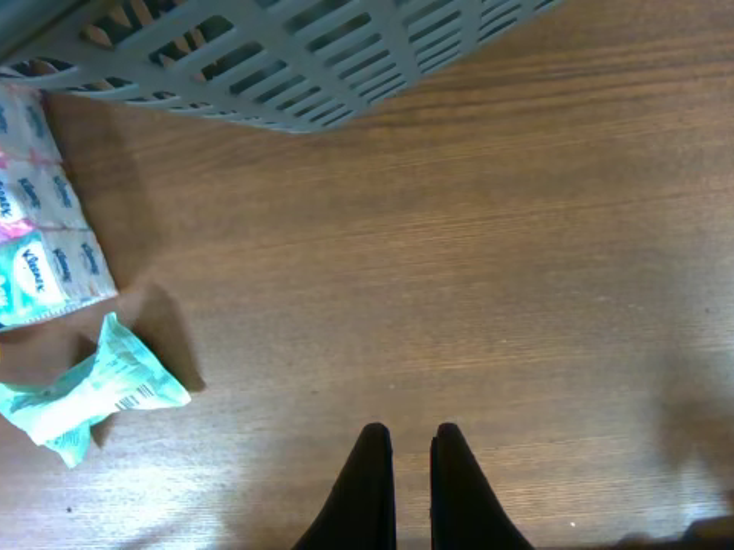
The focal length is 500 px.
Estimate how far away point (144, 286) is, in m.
0.380
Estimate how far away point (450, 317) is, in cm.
35.5
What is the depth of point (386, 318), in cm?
36.1
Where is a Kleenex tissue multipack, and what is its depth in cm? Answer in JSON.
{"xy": [23, 252], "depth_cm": 32.5}
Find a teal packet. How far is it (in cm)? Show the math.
Pixel: (121, 381)
Edges: (26, 433), (154, 354)
Size in pixels = √((154 − 26)² + (433 − 354)²) = 150 px
Physical size ≈ 10.3 cm
Distance from the camera = focal length × physical size / size in pixels = 500 × 10.3 / 150 = 34.3 cm
